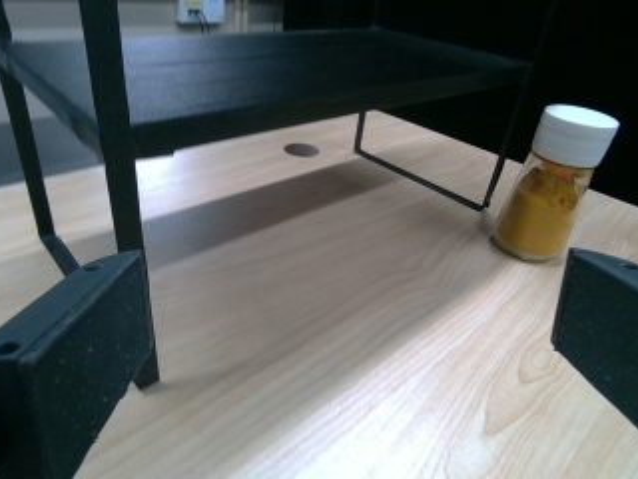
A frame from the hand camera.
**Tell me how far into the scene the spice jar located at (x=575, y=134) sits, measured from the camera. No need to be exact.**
Looks like 0.40 m.

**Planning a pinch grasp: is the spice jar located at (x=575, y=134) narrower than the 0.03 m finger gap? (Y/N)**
N

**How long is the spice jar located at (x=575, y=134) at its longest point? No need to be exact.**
I'd put the spice jar located at (x=575, y=134) at 0.16 m.

